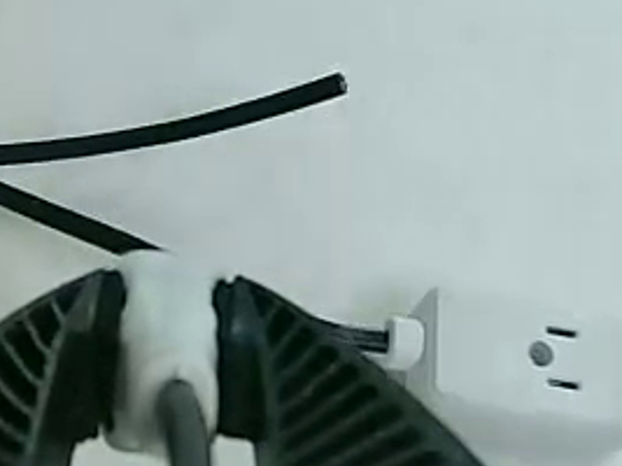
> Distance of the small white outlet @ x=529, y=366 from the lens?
Looks like 23.2 centimeters.
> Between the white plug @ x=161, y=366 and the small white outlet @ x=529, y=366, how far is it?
12.8 centimeters
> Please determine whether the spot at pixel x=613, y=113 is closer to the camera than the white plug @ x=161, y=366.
No.
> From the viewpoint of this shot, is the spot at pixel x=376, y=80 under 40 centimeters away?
Yes.
